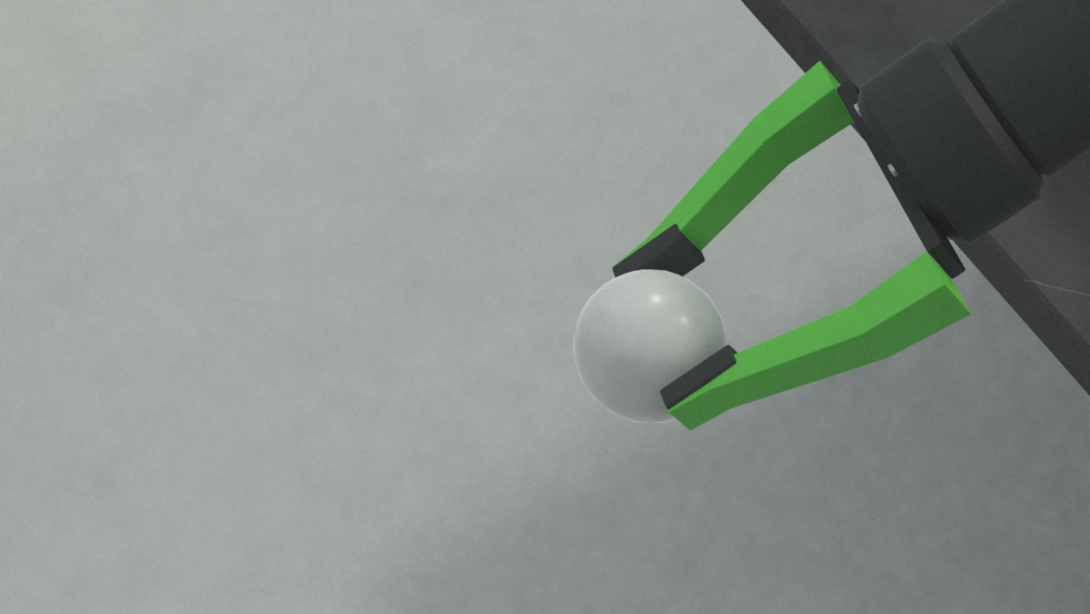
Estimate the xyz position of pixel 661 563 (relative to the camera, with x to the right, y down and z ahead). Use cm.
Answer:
(9.0, 19.7, 155.9)

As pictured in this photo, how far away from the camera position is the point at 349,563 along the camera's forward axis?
156.5 cm

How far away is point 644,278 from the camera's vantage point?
2.409ft

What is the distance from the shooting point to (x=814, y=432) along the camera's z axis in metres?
1.617

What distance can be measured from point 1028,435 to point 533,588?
0.414 metres

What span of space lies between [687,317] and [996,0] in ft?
1.262

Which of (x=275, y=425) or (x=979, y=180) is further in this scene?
(x=275, y=425)

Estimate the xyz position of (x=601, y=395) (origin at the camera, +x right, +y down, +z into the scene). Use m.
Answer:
(0.020, 0.032, 0.735)

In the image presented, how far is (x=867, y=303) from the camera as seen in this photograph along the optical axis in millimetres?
685

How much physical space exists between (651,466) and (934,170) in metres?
0.940

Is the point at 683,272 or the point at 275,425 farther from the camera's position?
the point at 275,425

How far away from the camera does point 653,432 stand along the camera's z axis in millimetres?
1621

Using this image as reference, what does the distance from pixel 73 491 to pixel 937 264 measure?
1062 millimetres

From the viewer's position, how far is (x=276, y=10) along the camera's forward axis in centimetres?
186.9

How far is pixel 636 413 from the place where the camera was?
0.734 metres

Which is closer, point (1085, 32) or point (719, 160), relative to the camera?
point (1085, 32)

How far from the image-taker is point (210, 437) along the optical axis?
1628mm
